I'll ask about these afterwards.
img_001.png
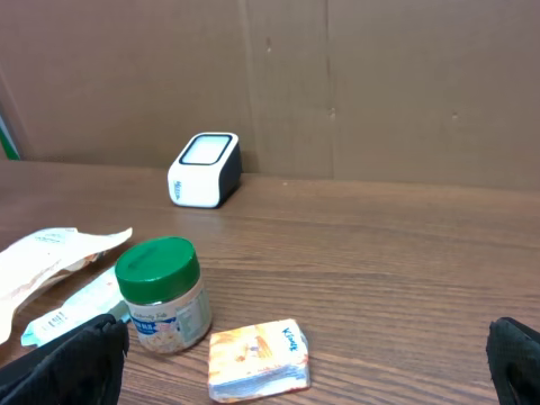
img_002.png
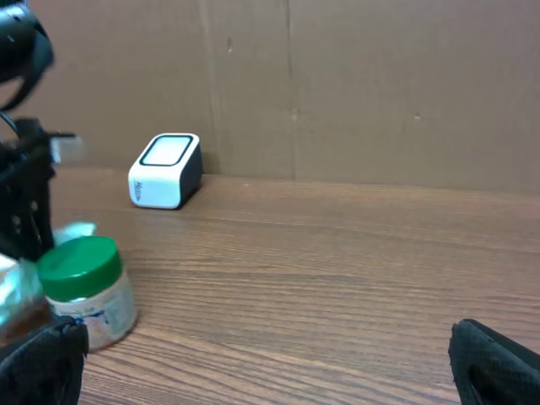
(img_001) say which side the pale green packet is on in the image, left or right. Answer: left
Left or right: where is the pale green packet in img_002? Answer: left
